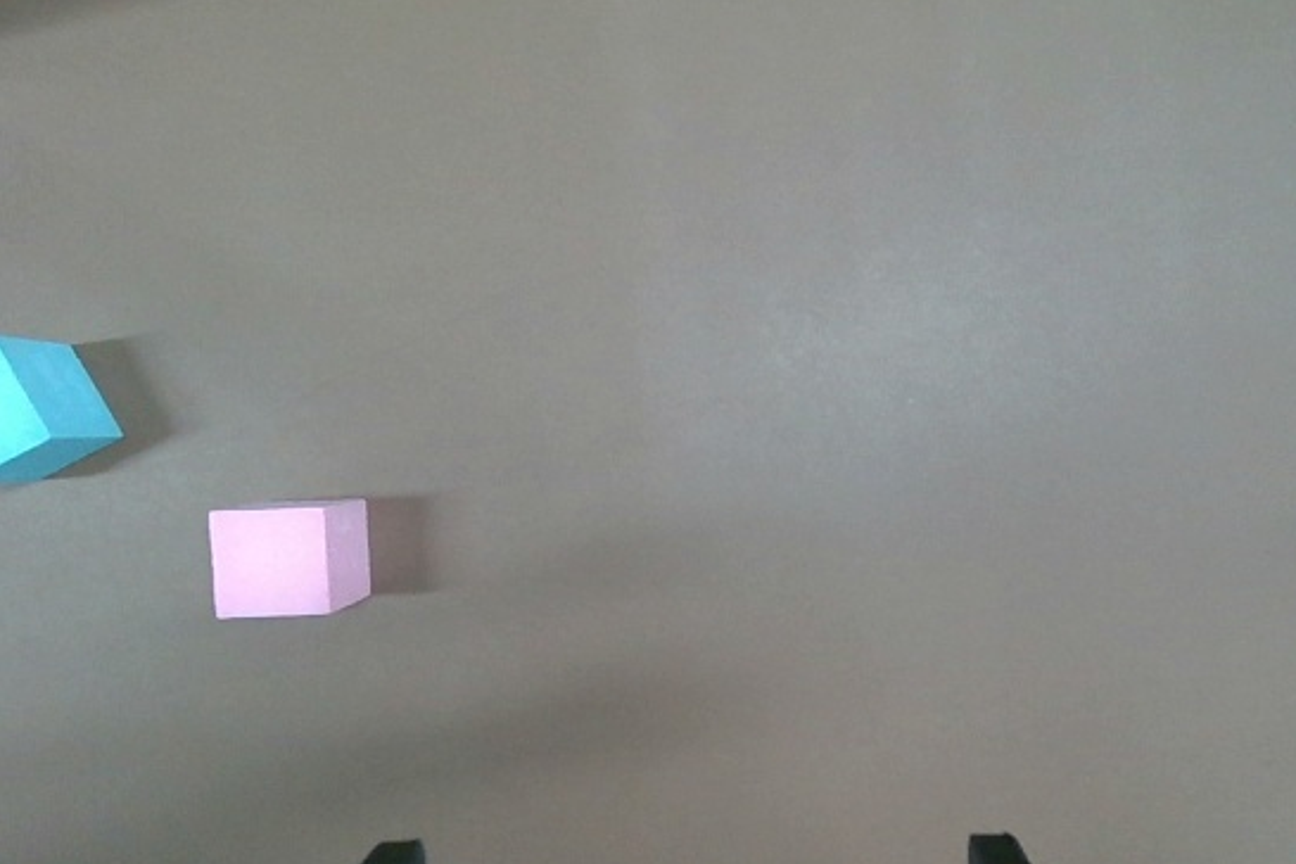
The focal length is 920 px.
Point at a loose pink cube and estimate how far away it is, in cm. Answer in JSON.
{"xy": [286, 558], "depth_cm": 48.9}
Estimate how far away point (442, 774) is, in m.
0.563
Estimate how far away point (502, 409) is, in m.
0.547
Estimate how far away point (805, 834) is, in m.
0.571
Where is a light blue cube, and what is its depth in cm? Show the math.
Position in the image: (43, 407)
Opposite edges: (60, 342), (60, 471)
Size in pixels = 471 - 342 = 129 px
True size ≈ 7.3 cm
Depth = focal length · true size / size in pixels = 920 · 7.3 / 129 = 52.1 cm
